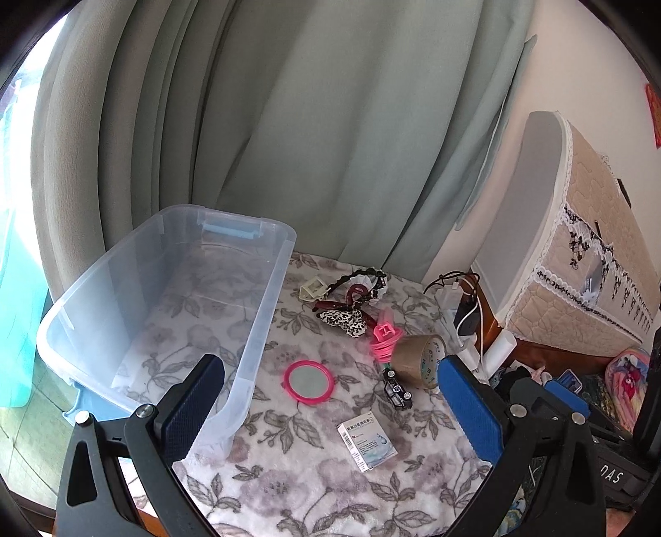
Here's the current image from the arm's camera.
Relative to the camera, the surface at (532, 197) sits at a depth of 38 centimeters.
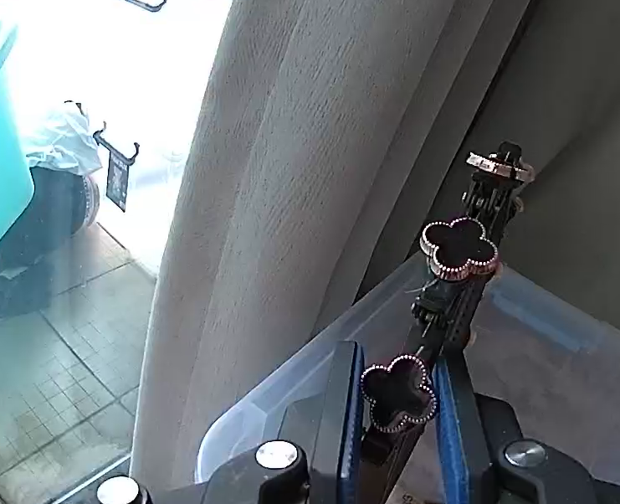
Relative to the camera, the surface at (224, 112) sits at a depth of 17 centimeters.
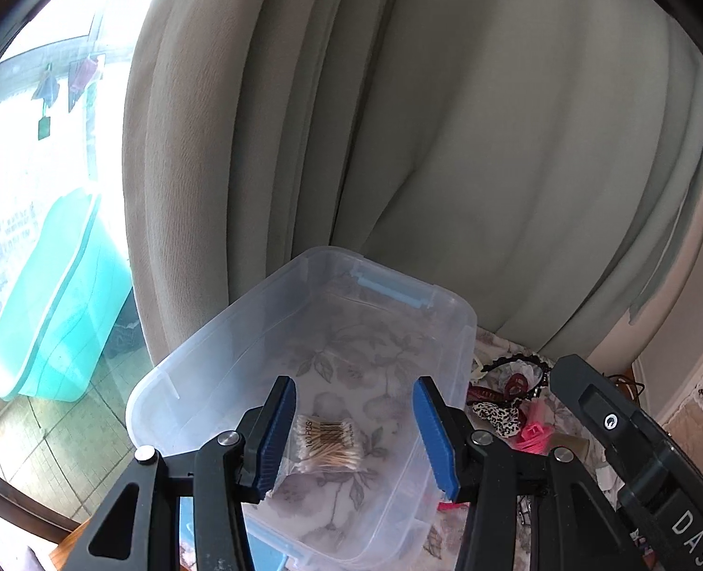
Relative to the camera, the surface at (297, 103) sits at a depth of 29 centimeters.
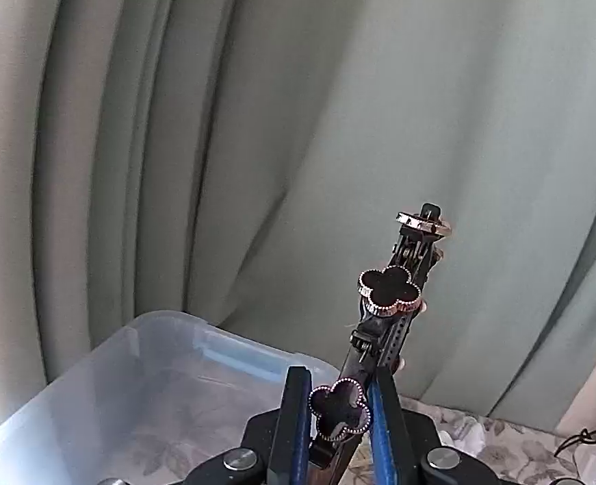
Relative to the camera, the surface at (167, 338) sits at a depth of 36 centimeters.
